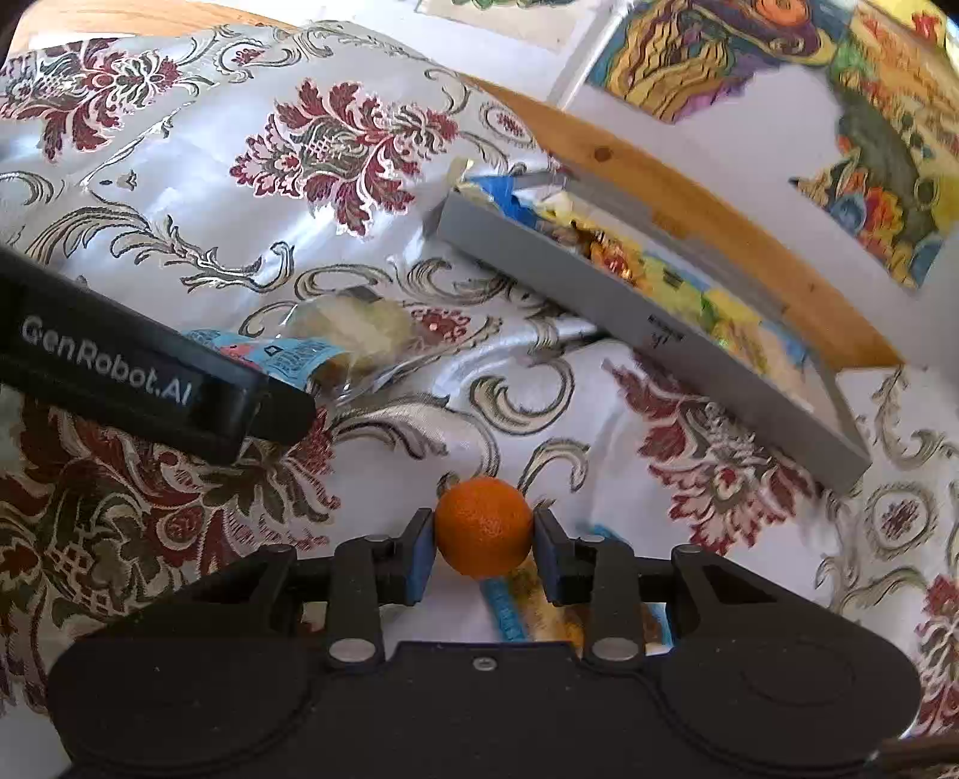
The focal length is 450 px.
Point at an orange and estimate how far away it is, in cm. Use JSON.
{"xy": [484, 518], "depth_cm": 13.2}
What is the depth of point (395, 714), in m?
0.044
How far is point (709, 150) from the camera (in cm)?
44.2
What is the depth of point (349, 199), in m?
0.278
